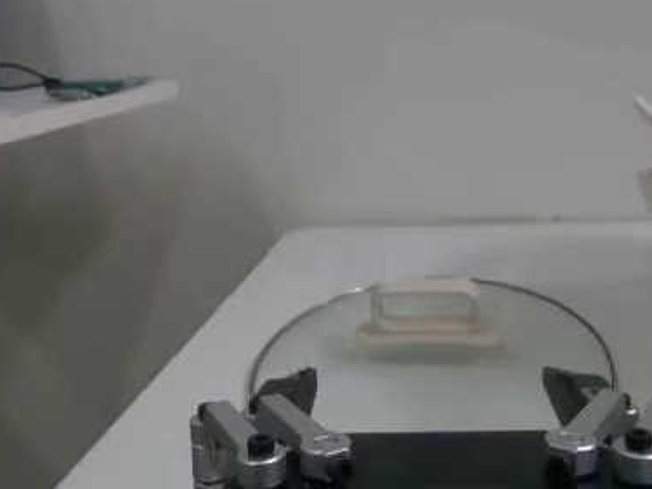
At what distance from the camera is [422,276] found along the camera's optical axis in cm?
60.6

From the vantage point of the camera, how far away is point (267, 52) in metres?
0.734

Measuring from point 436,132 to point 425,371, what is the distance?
367 millimetres

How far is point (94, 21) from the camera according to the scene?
0.785m

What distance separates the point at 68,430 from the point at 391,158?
31.58 inches

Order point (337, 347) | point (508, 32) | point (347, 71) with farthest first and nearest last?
point (347, 71) > point (508, 32) > point (337, 347)

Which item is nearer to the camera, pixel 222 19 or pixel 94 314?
pixel 222 19

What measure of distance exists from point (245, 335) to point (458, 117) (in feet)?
1.226

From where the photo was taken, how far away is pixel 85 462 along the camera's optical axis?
1.344 feet

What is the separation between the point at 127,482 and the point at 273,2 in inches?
21.95

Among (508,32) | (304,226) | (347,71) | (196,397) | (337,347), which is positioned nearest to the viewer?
(196,397)

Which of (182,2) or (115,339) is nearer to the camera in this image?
(182,2)

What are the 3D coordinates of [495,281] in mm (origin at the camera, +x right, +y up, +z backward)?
(172, -38, -562)

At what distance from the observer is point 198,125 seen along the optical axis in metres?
0.800

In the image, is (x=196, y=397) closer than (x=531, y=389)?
No

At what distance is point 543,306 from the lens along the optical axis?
19.88 inches

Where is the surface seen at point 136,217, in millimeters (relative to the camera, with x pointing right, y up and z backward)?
(-276, 40, -884)

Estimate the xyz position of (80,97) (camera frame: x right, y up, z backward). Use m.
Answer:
(-0.223, 0.135, -0.556)

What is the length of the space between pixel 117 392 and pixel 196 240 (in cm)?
35.4

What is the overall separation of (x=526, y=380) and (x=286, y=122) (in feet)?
1.580

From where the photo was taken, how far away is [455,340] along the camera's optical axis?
1.401ft

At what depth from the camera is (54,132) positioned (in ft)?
2.846

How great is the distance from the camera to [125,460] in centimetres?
40.3
